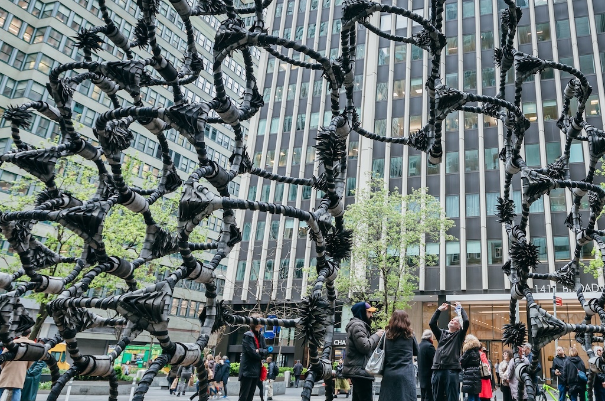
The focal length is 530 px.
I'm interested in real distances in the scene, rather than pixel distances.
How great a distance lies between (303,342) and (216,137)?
66495 millimetres

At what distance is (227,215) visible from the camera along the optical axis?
6.89 meters

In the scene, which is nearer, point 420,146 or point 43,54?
point 420,146

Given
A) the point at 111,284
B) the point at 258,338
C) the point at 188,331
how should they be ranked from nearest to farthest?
the point at 258,338 < the point at 111,284 < the point at 188,331

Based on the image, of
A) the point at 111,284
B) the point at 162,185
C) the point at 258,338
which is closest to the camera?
the point at 162,185

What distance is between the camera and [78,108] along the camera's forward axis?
55578mm

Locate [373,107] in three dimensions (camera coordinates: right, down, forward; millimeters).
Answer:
(6293, -8083, 44752)

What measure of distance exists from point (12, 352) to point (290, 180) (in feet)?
13.3

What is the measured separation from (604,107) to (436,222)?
51.2 feet

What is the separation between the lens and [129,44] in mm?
8692

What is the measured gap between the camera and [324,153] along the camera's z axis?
24.1 feet

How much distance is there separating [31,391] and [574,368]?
14.0m

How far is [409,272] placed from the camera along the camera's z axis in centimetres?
3735

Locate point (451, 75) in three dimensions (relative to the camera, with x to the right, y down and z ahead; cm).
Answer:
(1251, -1042, 4191)

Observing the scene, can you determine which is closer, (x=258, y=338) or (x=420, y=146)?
(x=420, y=146)

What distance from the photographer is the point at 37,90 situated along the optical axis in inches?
2130

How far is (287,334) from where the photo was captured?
51836 millimetres

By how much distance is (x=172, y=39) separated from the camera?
2534 inches

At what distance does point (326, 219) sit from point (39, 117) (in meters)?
59.4

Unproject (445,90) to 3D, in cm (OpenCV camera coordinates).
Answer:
(217, -166, 759)

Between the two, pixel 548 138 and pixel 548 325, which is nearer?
pixel 548 325

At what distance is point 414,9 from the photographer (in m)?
47.1

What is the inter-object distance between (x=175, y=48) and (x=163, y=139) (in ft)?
205
